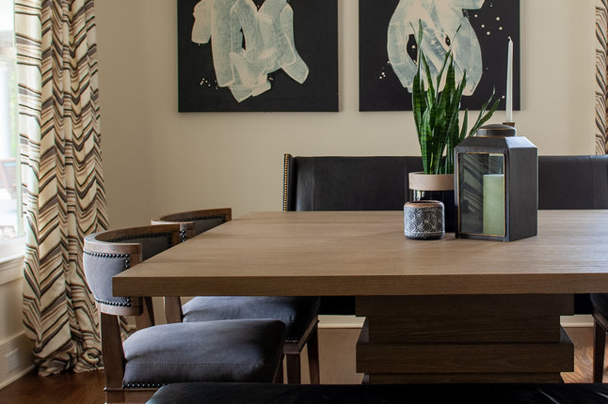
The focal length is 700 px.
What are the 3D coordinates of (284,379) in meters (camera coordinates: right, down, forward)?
(-0.07, 0.75, 3.08)

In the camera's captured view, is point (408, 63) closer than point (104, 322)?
No

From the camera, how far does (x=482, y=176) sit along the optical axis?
1.73m

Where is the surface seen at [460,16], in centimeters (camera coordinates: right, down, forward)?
(86, -102, 370)

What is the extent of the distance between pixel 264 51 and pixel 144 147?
2.89ft

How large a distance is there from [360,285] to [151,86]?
114 inches

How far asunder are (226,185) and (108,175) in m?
0.67

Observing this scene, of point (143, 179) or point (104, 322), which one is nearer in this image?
point (104, 322)

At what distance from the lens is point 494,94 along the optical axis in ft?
12.0

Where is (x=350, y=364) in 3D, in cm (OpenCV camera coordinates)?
(23, 76, 338)

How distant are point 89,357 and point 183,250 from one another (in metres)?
1.91

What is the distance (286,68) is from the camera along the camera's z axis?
12.7 ft

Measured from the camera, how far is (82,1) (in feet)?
11.7

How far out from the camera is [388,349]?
1.76m

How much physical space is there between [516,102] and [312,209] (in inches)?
50.5

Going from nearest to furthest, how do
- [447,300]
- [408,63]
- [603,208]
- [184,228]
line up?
[447,300] → [184,228] → [603,208] → [408,63]

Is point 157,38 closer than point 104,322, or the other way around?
point 104,322

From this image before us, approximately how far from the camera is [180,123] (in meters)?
4.02

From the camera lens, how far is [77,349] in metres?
3.50

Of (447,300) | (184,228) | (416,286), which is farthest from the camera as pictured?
(184,228)

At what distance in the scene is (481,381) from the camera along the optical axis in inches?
68.9

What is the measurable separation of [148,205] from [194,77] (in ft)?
2.54

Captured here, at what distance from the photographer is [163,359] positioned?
74.6 inches
